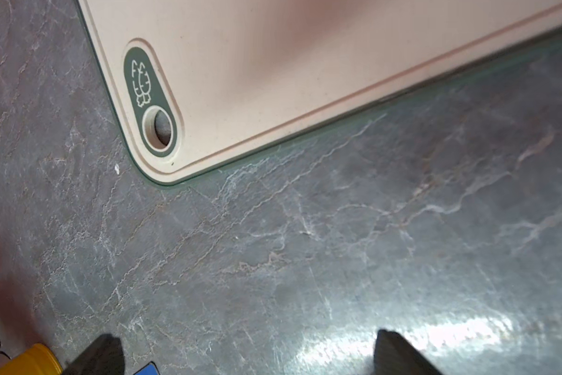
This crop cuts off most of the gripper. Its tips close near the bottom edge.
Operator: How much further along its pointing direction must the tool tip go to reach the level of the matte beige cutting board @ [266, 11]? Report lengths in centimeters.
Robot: 11.1
